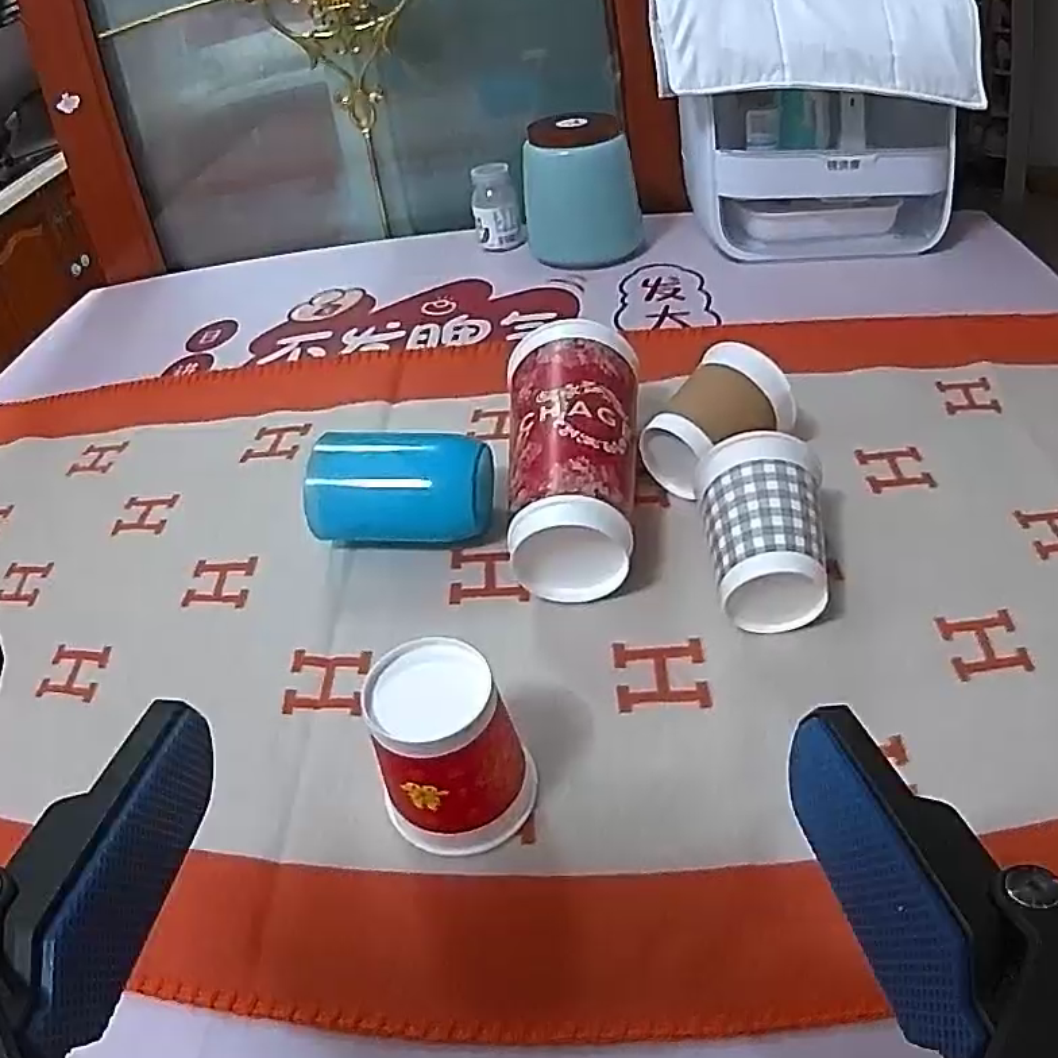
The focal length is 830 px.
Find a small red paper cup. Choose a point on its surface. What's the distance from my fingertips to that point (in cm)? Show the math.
Where the fingertips would meet: pixel (507, 730), depth ≈ 12.9 cm
Small red paper cup: pixel (460, 777), depth ≈ 32.0 cm
Ahead = object depth - fingertip depth = 32.0 - 12.9 = 19.1 cm
Right of the fingertips ≈ -1.7 cm
Down from the fingertips ≈ 7.4 cm
Distance = sqrt(ahead^2 + right^2 + down^2) = sqrt(19.1^2 + (-1.7)^2 + 7.4^2) = 20.6 cm
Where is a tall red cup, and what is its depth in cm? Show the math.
Position in the image: (572, 375)
Edge pixels: (509, 460), (635, 461)
Apparent size = sqrt((635 - 509)^2 + (461 - 460)^2) = 126 px
Real size ≈ 6.9 cm
Distance from the camera = focal length * real size / apparent size = 830 * 6.9 / 126 = 45.5 cm
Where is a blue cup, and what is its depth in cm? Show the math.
Position in the image: (370, 485)
Edge pixels: (398, 433), (398, 544)
Apparent size = 544 - 433 = 111 px
Real size ≈ 6.5 cm
Distance from the camera = focal length * real size / apparent size = 830 * 6.5 / 111 = 48.6 cm
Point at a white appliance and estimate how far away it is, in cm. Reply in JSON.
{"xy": [819, 70], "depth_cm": 59.9}
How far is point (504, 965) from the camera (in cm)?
30.1
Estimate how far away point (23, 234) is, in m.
1.800
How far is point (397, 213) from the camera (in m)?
0.976
